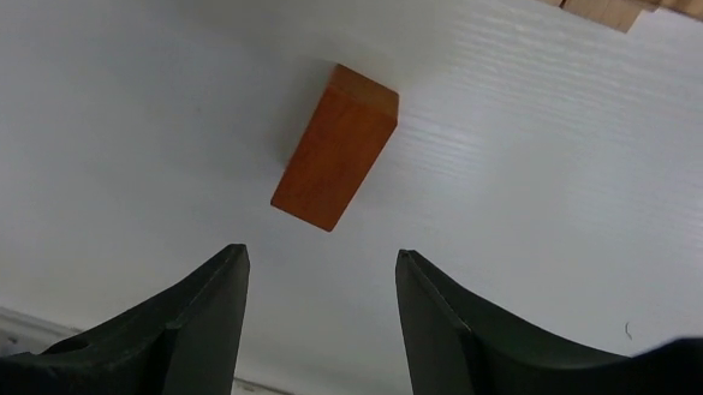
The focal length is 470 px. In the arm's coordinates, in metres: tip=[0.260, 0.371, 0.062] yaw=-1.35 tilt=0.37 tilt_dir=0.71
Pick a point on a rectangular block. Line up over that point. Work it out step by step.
Rectangular block: at (355, 120)
Going straight down, the gripper lands at: (341, 180)
Error right in the picture: about 0.005 m
Error up in the picture: about 0.027 m
Picture right, in the arm's axes = (cos(yaw), sin(yaw)) = (cos(-1.35), sin(-1.35)) = (0.219, -0.976)
Picture up, in the arm's axes = (-sin(yaw), cos(yaw)) = (0.976, 0.219)
Move = error right * picture right + error up * picture up = 0.005 * (0.219, -0.976) + 0.027 * (0.976, 0.219) = (0.027, 0.001) m
Goal = tip + move = (0.260, 0.371) + (0.027, 0.001) = (0.287, 0.372) m
Length of the move = sqrt(0.027^2 + 0.001^2) = 0.027 m
Lined up before moving (within 0.02 m)? 0.027 >= 0.02, so no
